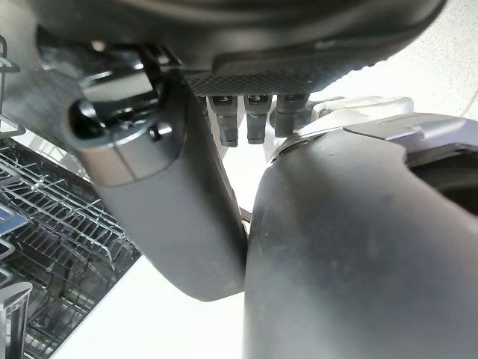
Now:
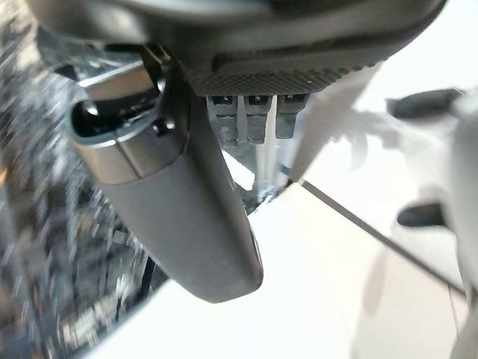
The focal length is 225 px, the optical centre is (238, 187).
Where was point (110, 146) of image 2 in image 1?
on the gripper
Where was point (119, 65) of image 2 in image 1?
moved
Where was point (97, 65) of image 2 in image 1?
moved
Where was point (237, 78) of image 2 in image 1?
on the gripper
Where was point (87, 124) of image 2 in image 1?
on the gripper
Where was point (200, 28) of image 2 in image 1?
on the gripper
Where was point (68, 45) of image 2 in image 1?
on the gripper
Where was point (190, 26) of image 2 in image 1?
on the gripper
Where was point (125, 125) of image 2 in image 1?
on the gripper
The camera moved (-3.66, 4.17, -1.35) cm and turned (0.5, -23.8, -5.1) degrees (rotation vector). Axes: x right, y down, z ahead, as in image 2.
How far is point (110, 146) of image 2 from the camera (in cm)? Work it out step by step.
In image 1: it moves with the camera, so can't triangulate
Depth ≈ 4.6 cm
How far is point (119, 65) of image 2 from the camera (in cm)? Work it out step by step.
In image 1: it moved, so can't triangulate
Depth ≈ 4.5 cm
